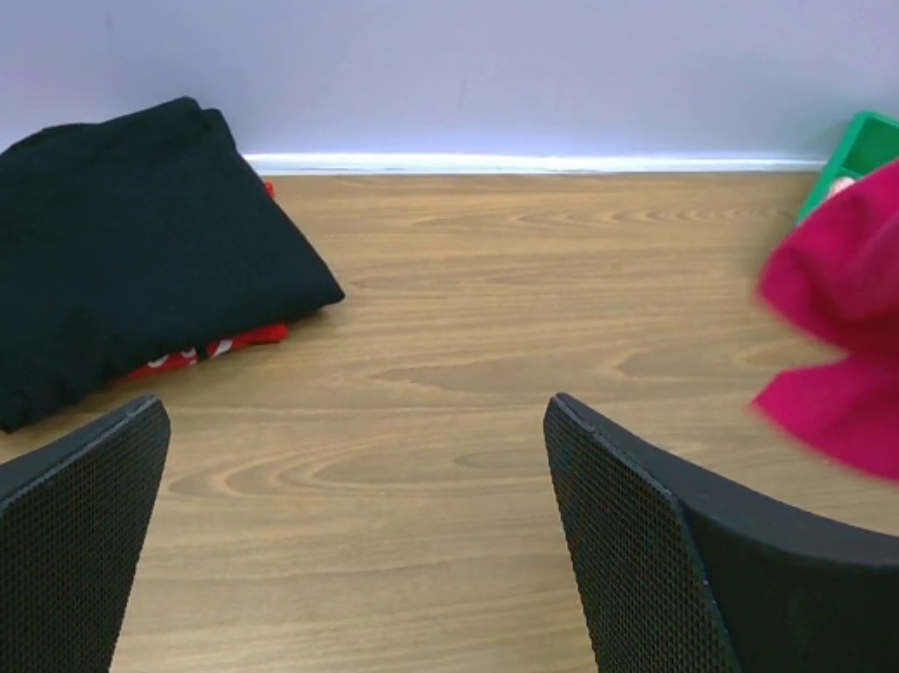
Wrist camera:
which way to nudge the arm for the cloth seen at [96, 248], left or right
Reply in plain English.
Left, no doubt.
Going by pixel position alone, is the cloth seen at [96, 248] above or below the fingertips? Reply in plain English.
The cloth seen at [96, 248] appears above the fingertips in the image.
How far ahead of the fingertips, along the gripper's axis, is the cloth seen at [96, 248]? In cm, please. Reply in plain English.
I'd say 26.8 cm.
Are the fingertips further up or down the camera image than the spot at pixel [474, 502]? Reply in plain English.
The fingertips are further up in the camera image.
